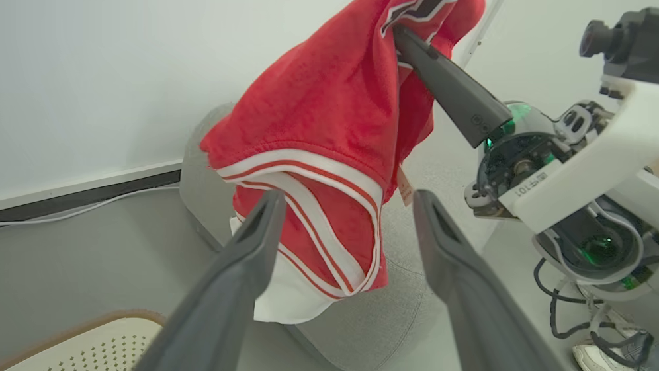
In terms of distance to the camera, between pixel [138, 276] and pixel [401, 298] the larger belongs to pixel [138, 276].
Depth comparison of pixel [271, 17] and pixel [7, 200]: the farther is pixel [271, 17].
Pixel [186, 88] lies at a distance from pixel [100, 161] of about 213 mm.
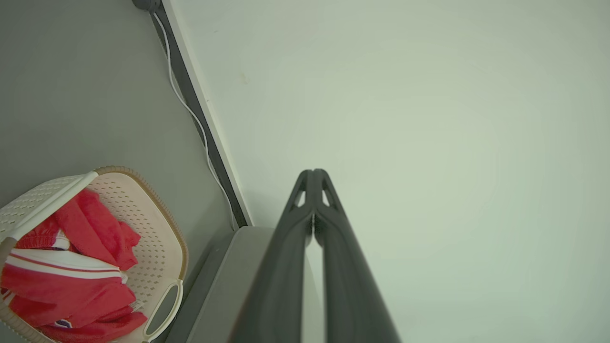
Pixel [199, 49] lies at a distance from pixel [201, 32] of about 40 mm.
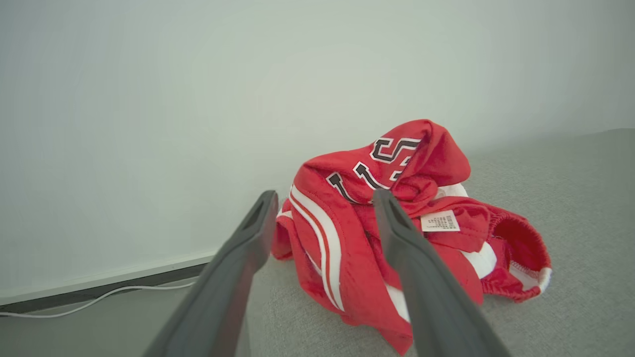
Pixel [473, 20] lies at a distance from pixel [463, 14] of about 22 mm.
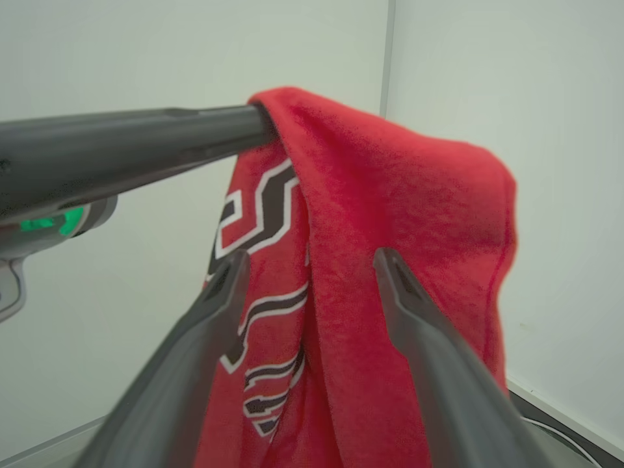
Pixel [623, 247] lies at a distance from pixel [565, 201] of about 102 mm.
